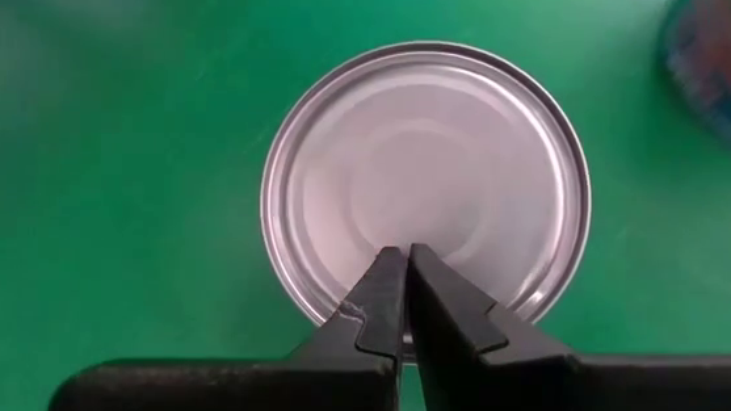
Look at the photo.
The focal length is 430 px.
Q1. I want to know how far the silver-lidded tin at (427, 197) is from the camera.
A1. I'd estimate 13.2 cm.

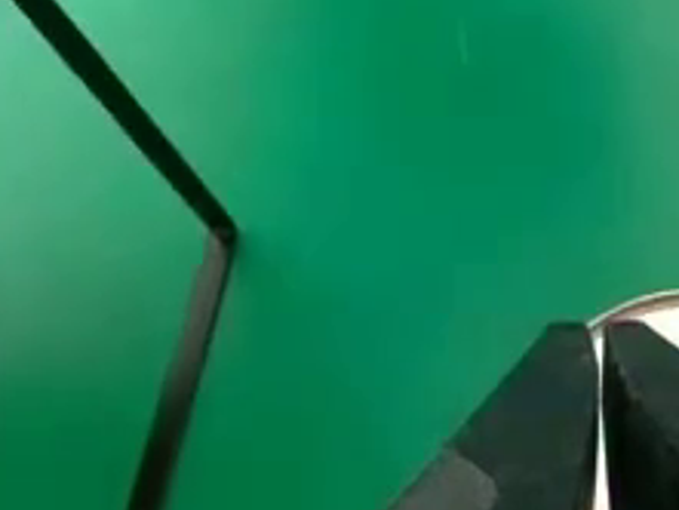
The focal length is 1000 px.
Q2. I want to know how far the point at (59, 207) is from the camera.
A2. I'd estimate 38.6 cm.

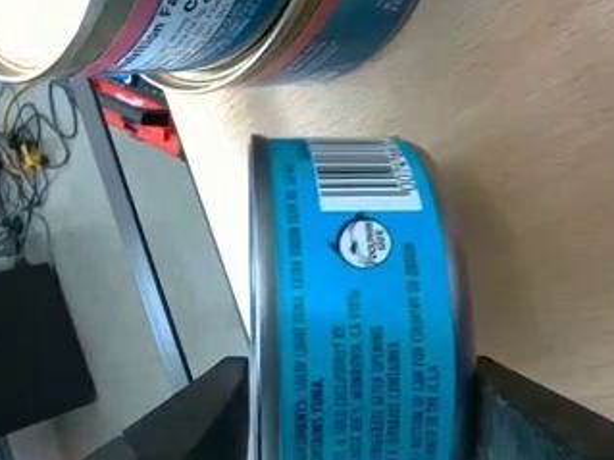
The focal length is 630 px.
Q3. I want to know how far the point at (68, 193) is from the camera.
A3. I'd estimate 233.7 cm.

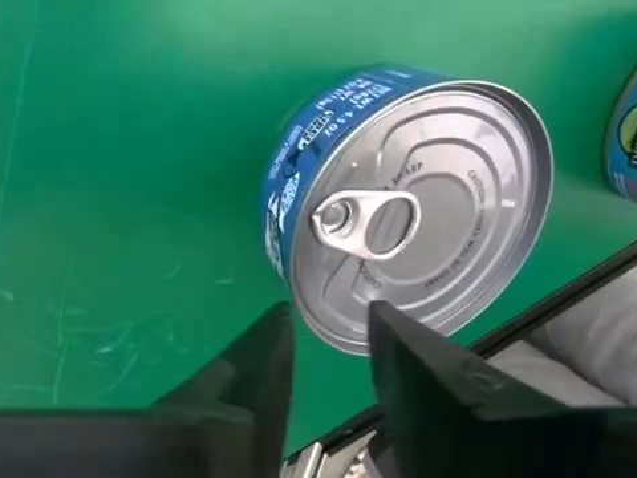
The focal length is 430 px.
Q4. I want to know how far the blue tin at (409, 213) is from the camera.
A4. I'd estimate 11.5 cm.

